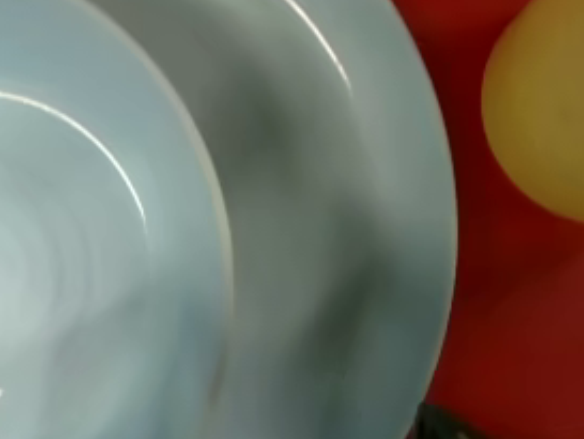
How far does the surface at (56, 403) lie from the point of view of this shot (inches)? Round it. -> 6
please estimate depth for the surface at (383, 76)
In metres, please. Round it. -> 0.16
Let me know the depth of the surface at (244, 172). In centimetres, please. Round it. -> 17
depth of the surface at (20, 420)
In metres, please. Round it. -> 0.16
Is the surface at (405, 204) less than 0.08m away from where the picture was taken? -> No.
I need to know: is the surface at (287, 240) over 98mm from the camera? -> Yes.
